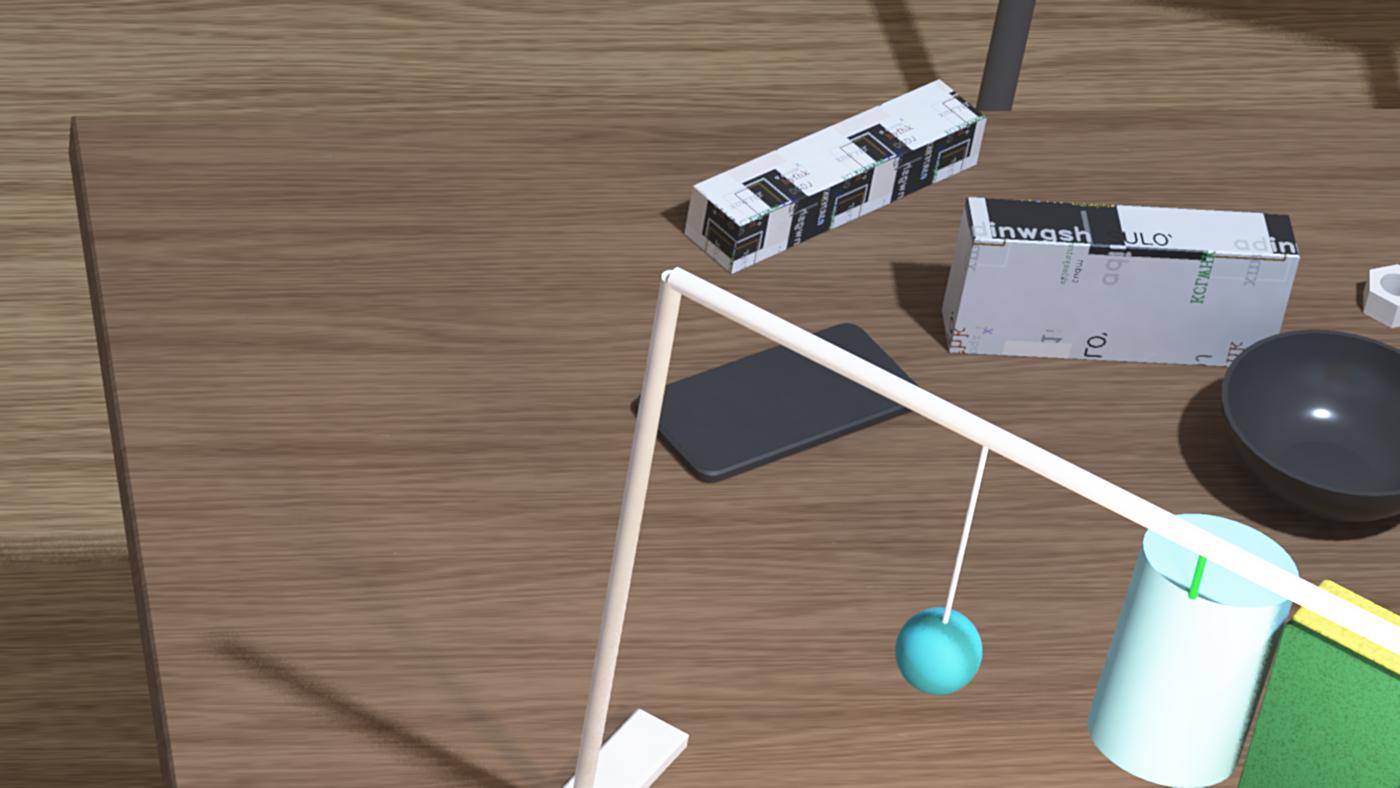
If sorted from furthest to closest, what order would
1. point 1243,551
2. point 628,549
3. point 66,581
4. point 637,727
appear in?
point 66,581 → point 637,727 → point 628,549 → point 1243,551

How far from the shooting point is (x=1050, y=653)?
2.80 metres

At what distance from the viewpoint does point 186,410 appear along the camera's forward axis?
284.6 cm

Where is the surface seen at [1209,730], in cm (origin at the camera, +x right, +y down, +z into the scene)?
(22.7, 15.0, 239.5)

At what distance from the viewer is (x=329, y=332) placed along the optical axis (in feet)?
9.54

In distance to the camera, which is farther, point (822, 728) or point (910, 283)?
point (910, 283)

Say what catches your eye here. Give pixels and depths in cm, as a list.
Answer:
- mug (1188, 660): 237.4 cm
- ball (938, 651): 244.1 cm

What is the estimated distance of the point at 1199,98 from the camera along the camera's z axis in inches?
174.53

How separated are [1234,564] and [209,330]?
0.76 meters

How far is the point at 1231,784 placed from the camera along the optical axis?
2.74 m

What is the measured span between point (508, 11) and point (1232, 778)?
177.6 centimetres

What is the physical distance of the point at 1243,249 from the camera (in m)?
2.94

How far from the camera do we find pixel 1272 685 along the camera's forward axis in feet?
7.75

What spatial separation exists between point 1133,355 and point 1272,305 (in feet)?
0.27

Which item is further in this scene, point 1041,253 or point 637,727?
point 1041,253

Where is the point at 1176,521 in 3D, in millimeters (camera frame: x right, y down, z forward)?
(207, 55, 2340)

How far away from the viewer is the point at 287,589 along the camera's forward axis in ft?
9.03

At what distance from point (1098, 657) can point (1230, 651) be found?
429 millimetres
